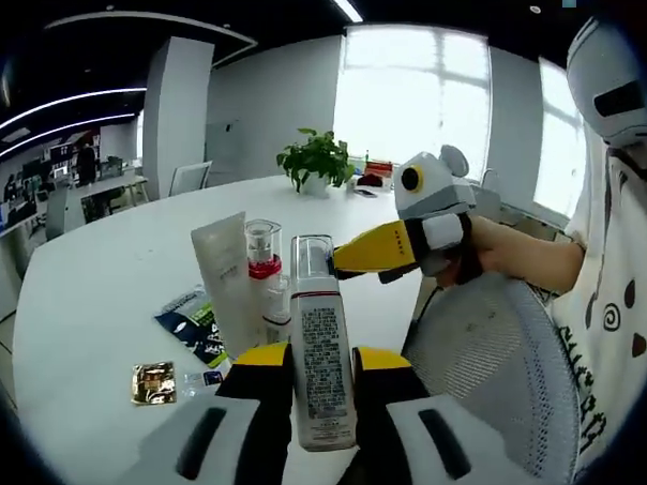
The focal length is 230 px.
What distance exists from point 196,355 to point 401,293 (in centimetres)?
36.4

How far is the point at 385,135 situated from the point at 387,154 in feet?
0.729

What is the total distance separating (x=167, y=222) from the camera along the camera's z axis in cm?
64.8

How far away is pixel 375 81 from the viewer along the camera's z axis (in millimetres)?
2033

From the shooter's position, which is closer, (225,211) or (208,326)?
(208,326)

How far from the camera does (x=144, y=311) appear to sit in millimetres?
280

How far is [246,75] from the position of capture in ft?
8.376

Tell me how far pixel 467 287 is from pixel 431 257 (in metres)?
0.169

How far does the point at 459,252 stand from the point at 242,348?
23.5 centimetres

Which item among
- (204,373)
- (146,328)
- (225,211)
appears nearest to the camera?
(204,373)

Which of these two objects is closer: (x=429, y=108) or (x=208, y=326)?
(x=208, y=326)

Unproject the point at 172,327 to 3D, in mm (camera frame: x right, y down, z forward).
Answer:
(-226, 127, 268)

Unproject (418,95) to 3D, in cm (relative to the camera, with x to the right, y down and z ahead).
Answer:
(102.4, -158.2, 190.9)

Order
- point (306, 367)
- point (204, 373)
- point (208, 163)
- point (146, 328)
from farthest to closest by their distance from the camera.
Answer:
point (208, 163)
point (146, 328)
point (204, 373)
point (306, 367)

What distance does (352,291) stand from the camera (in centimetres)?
40.8

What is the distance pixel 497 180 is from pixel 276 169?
266.3 centimetres

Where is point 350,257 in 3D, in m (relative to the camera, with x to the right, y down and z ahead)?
(0.015, 0.008, 0.120)

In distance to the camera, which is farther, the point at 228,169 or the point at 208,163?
the point at 228,169

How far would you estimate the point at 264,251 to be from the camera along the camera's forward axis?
0.220 metres

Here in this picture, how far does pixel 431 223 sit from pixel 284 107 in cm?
301.2

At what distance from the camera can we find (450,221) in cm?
14.0

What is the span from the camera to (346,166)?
107.5cm

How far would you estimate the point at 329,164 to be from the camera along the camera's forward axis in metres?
1.005
